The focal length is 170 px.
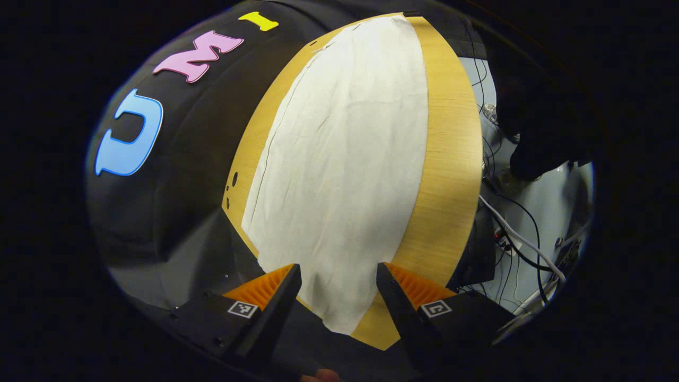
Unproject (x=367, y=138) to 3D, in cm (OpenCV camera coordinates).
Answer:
(3.2, -7.3, 18.5)

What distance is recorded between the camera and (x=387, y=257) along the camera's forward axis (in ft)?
0.485

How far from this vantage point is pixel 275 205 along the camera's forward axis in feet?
0.969

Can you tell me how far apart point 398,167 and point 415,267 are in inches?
4.28

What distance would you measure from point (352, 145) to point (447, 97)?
0.439 feet

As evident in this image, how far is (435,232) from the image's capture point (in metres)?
0.125

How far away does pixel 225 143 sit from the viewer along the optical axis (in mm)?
568

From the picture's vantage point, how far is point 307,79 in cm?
33.1

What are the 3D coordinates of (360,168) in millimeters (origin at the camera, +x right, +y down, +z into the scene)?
(24, -31, 185)

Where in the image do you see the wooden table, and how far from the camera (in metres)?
(451, 159), 0.124 metres

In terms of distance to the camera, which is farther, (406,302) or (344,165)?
(344,165)

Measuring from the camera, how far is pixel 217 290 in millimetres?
405

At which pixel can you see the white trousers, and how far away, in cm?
(339, 159), 20.7 cm

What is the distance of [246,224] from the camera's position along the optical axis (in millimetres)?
387

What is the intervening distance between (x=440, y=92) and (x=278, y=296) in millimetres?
258

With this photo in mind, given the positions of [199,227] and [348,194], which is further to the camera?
[199,227]

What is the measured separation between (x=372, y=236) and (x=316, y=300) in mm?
134

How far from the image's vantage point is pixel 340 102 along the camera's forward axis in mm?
227
